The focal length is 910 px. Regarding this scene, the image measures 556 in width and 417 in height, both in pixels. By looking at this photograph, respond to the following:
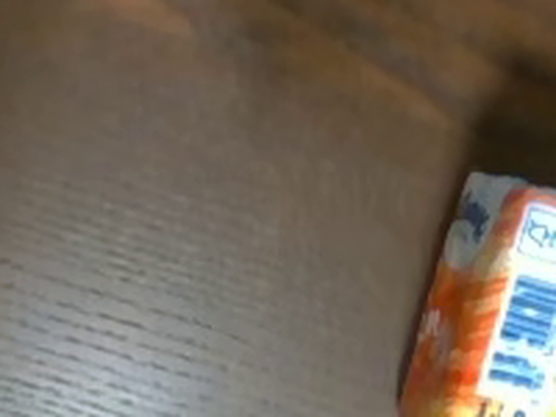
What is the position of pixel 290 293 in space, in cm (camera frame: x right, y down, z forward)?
(0.4, 2.3, 25.4)

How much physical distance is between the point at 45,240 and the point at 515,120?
0.133 meters

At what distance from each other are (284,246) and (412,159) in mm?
43

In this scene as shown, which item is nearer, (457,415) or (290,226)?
(457,415)

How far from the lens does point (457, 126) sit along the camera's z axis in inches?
9.80

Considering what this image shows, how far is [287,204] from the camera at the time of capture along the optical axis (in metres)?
0.252

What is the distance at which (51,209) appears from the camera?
0.252 m

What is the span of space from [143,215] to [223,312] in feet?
0.114

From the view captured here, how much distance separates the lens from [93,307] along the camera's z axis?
25.5 centimetres

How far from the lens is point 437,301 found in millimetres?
240

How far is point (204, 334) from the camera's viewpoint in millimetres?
256

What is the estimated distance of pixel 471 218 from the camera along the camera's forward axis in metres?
0.233

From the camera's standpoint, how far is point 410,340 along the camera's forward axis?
255 mm

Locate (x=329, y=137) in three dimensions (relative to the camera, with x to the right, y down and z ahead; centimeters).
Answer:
(1.5, -2.0, 25.0)

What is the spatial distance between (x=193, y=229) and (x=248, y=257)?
1.7 cm

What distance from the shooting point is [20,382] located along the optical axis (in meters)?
0.257

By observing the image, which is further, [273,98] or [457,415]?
[273,98]

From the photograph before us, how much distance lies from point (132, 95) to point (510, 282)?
114 millimetres

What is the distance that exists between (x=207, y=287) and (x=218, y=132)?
0.141 feet

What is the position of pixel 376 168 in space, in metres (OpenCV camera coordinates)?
(0.028, -0.011, 0.250)
